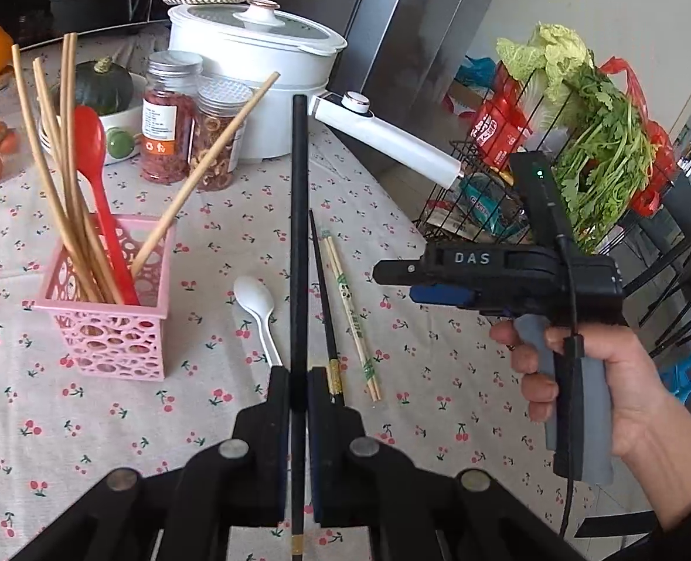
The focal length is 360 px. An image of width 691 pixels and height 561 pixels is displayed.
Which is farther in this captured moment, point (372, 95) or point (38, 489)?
point (372, 95)

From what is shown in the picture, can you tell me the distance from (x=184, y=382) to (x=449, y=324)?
0.275 meters

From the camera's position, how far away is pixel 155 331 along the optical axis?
18.1cm

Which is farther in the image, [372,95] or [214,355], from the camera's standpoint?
[372,95]

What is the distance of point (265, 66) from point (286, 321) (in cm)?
26.9

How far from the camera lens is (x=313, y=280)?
14.05 inches

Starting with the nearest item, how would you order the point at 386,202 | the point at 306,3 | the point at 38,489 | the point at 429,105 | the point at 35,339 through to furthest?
the point at 38,489, the point at 35,339, the point at 386,202, the point at 306,3, the point at 429,105

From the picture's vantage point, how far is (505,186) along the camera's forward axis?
0.485m

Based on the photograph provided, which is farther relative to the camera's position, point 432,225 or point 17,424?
point 432,225

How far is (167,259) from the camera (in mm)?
188

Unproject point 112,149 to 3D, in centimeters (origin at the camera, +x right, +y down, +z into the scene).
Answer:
(-22.7, -13.5, 28.8)

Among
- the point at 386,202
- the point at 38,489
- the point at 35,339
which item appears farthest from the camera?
the point at 386,202

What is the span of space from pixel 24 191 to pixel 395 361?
43.8cm

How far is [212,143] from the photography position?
0.337 meters

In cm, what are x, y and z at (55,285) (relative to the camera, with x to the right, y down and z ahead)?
(-16.1, 0.2, 15.4)

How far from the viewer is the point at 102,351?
18.8 centimetres

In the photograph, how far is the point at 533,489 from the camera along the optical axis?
0.280 meters

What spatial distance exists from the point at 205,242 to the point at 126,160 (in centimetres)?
17.0

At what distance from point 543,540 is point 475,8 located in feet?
4.163

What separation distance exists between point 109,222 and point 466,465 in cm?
33.4

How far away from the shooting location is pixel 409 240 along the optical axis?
45.8cm

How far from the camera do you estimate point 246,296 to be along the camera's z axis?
0.298 metres

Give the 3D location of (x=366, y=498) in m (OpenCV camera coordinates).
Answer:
(0.006, 0.046, 0.066)
